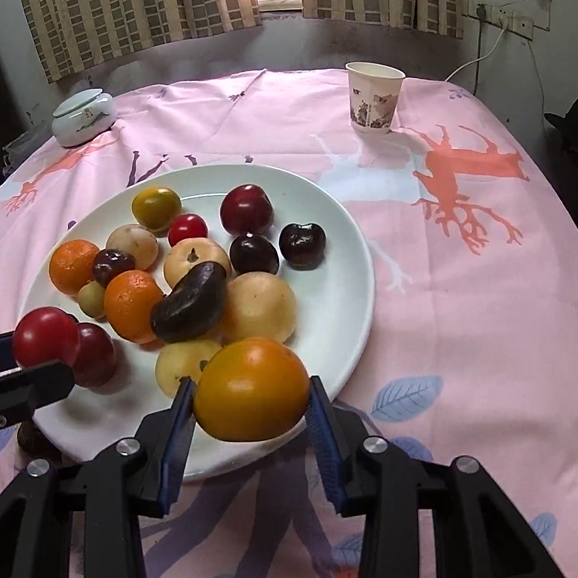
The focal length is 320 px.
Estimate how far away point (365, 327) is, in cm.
15.4
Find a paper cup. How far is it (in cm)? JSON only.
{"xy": [373, 83], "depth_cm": 27.2}
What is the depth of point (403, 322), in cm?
18.5
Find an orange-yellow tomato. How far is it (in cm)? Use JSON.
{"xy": [252, 388], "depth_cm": 9.6}
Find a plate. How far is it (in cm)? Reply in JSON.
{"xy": [336, 295], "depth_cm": 19.2}
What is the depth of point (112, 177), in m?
0.362
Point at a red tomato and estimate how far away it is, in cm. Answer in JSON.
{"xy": [45, 335], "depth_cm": 11.0}
